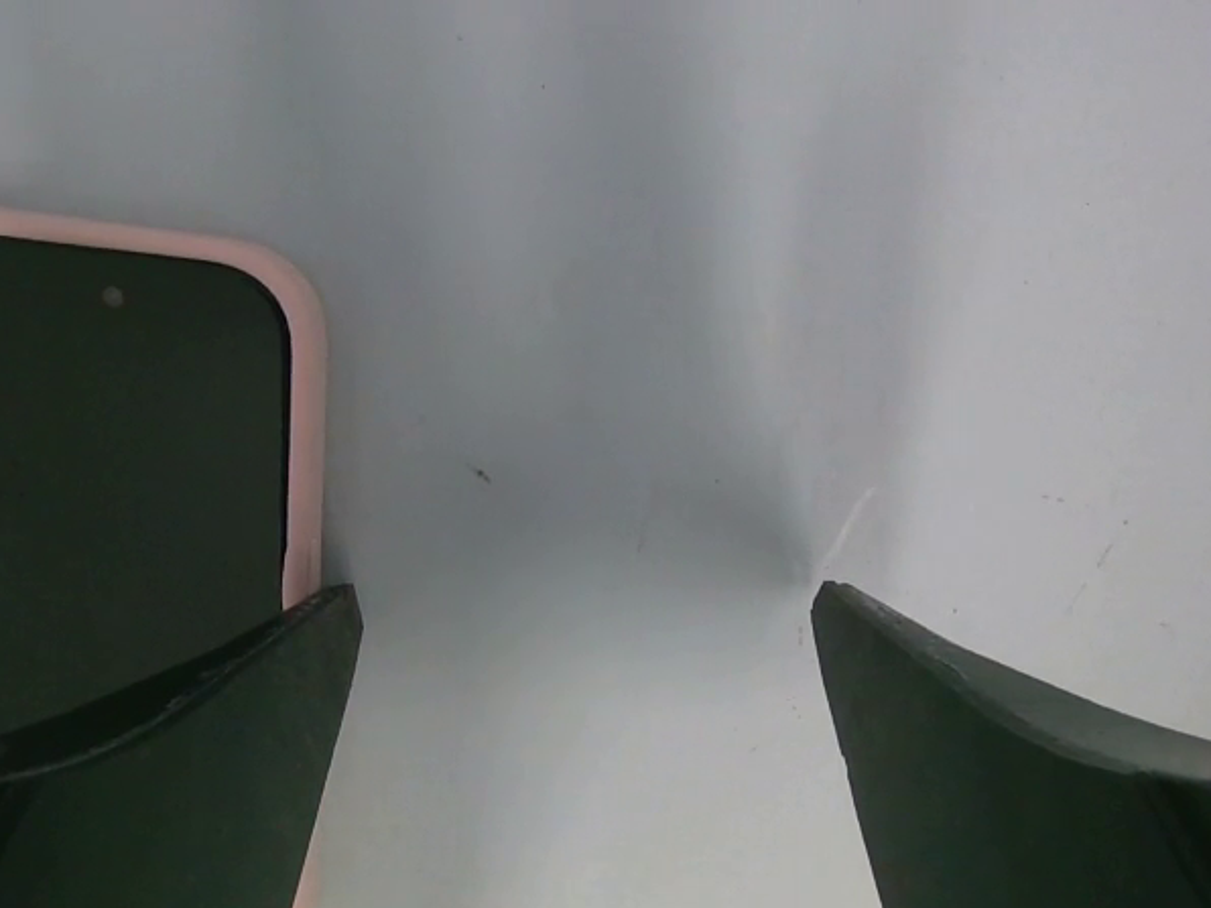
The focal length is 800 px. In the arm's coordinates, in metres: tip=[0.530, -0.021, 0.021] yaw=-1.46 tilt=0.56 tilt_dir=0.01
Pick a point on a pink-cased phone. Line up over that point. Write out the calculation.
Pink-cased phone: at (281, 279)
Spot straight below the gripper: (581, 580)
Gap right in the image ≈ -0.047 m
Gap up in the image ≈ 0.057 m
Image right, in the arm's axes = (cos(yaw), sin(yaw)) = (cos(-1.46), sin(-1.46)) = (0.111, -0.994)
Image up, in the arm's axes = (-sin(yaw), cos(yaw)) = (0.994, 0.111)
Move = gap right × image right + gap up × image up = -0.047 × (0.111, -0.994) + 0.057 × (0.994, 0.111) = (0.051, 0.053) m
New position = tip + move = (0.530, -0.021) + (0.051, 0.053) = (0.581, 0.032) m
Distance to move = √(0.051² + 0.053²) = 0.074 m
Already lined up (within 0.02 m)? 0.074 ≥ 0.02, so no
